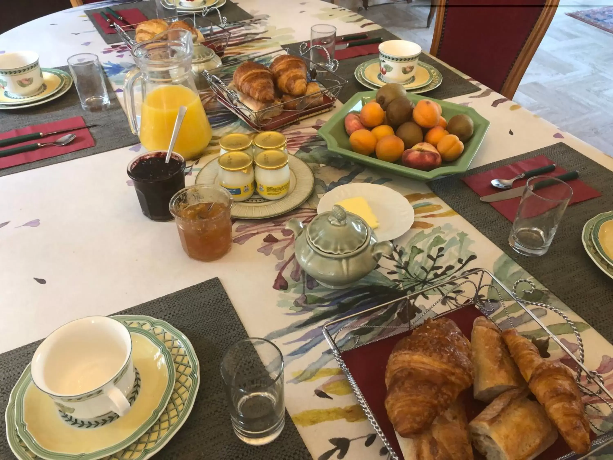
1. Quick one: depth of the wire serving basket at [278, 108]?
1251 mm
2. How far from the camera would you say the golden baked croissant at [552, 390] is?
763 mm
3. How far does the camera sit from the glass pitcher?
1142 mm
4. Camera-wise, the green ceramic fruit platter or the gray woven placemat at [439, 93], which is closer?
The green ceramic fruit platter
5. i need the depth for the red cloth napkin at [515, 170]
1152 mm
6. Using depth, how far is the glass pitcher at [166, 95] from the red cloth napkin at [515, 170]?
631 mm
